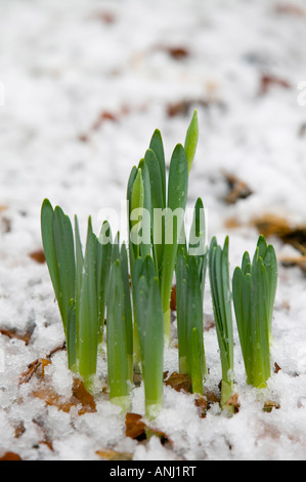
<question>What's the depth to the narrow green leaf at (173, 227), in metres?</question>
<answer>0.46 m</answer>
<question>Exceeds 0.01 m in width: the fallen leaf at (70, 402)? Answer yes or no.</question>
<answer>Yes</answer>
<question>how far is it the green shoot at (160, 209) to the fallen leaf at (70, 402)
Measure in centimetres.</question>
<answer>13 cm</answer>
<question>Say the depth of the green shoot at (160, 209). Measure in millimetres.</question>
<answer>473 mm</answer>
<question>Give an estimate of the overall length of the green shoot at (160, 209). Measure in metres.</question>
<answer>0.14 m</answer>
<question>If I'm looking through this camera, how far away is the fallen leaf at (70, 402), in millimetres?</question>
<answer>451 mm</answer>
